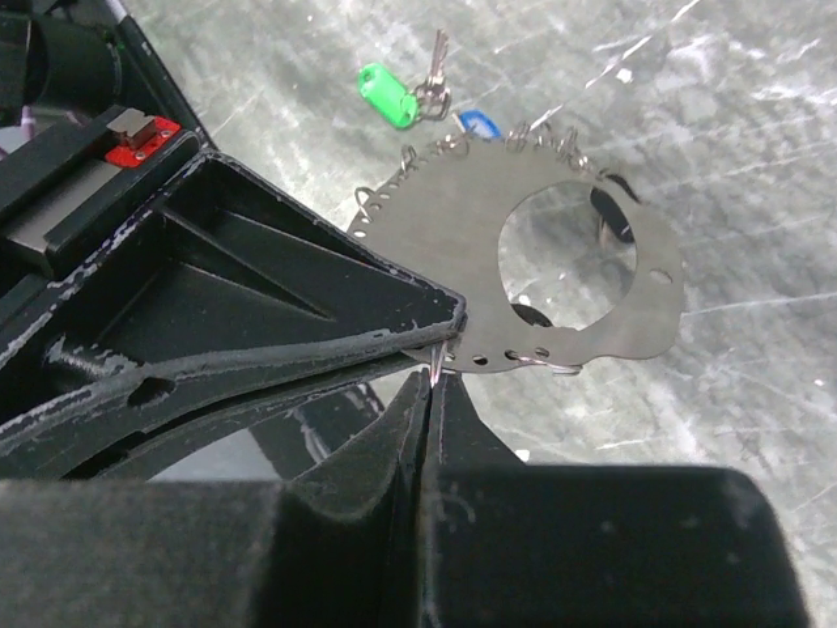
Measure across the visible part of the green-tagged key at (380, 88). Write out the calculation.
Real size ~ 4.9 cm
Endpoints: (361, 70), (415, 121)
Size in pixels = sqrt((415 - 361)**2 + (121 - 70)**2) = 74 px
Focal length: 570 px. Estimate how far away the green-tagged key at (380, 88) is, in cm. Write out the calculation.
Distance = focal length * real size / size in pixels = 570 * 4.9 / 74 = 37.7 cm
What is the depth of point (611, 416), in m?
0.359
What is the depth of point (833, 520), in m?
0.326
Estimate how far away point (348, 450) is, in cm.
9.2
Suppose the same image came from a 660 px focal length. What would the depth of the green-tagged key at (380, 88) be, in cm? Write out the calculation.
Distance = focal length * real size / size in pixels = 660 * 4.9 / 74 = 43.7 cm
